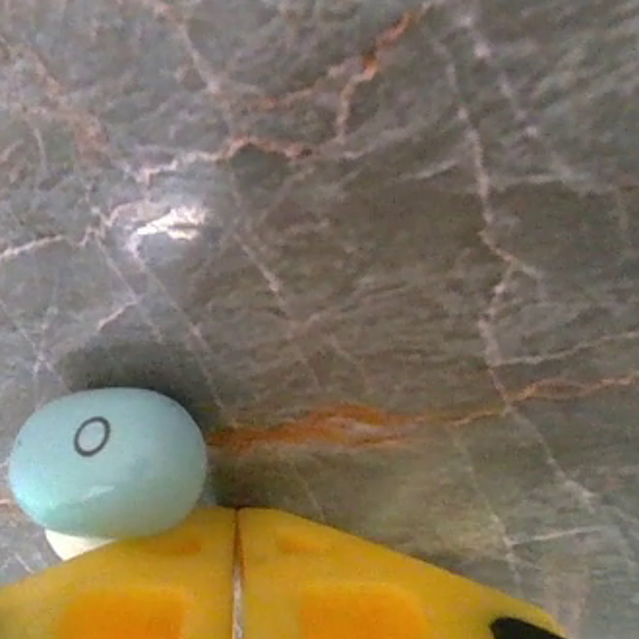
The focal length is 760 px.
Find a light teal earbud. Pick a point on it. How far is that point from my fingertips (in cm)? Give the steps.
Where the fingertips would meet: pixel (243, 535), depth ~ 9.3 cm
Light teal earbud: pixel (109, 461), depth ~ 7.5 cm
Ahead = object depth - fingertip depth = 7.5 - 9.3 = -1.8 cm
Right of the fingertips ~ -1.3 cm
Down from the fingertips ~ -1.4 cm
Straight-line distance = sqrt(ahead**2 + right**2 + down**2) = sqrt((-1.8)**2 + (-1.3)**2 + (-1.4)**2) = 2.6 cm
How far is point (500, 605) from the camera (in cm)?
6.6
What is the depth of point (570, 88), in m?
0.05
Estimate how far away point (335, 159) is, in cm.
6.3
